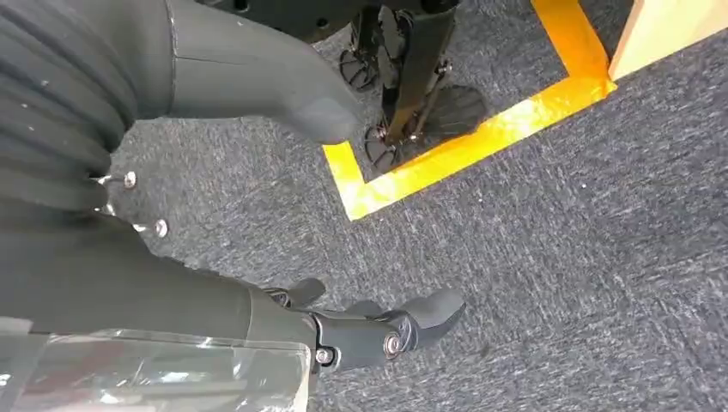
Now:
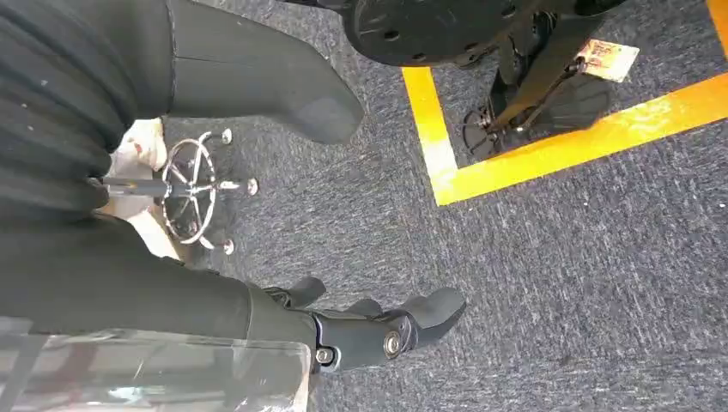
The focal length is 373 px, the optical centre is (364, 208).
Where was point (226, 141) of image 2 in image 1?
[129, 184]
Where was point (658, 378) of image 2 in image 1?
[563, 350]
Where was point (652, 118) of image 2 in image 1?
[521, 120]
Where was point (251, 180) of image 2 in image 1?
[160, 222]
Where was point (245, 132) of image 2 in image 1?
[150, 173]
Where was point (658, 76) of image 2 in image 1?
[519, 84]
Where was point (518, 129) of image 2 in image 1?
[412, 137]
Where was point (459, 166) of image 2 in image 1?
[366, 181]
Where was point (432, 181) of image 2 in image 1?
[342, 198]
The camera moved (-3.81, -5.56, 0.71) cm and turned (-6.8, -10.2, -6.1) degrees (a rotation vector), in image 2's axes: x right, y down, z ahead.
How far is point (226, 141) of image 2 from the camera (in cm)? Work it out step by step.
Same point in image 1: (129, 184)
Lens distortion: small
Corrected for the turn = (129, 184) rotated by (6.8, 10.2, 6.1) degrees = (216, 123)
Disparity in y = 123 - 141 = -18 px
Pixels from centre = 123 - 208 = -85 px
Depth = (focal length * move down - pixels from centre * move ahead) / disparity = (373 * (-5.56) - (-85) * 0.71) / (-18) = (-2073.88 - (-60.35)) / (-18) = -2013.53 / (-18) = 111.9 cm
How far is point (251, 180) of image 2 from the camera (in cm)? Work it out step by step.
Same point in image 1: (160, 222)
Lens distortion: small
Corrected for the turn = (160, 222) rotated by (6.8, 10.2, 6.1) degrees = (240, 161)
Disparity in y = 161 - 180 = -19 px
Pixels from centre = 161 - 208 = -47 px
Depth = (focal length * move down - pixels from centre * move ahead) / disparity = (373 * (-5.56) - (-47) * 0.71) / (-19) = (-2073.88 - (-33.37)) / (-19) = -2040.51 / (-19) = 107.4 cm
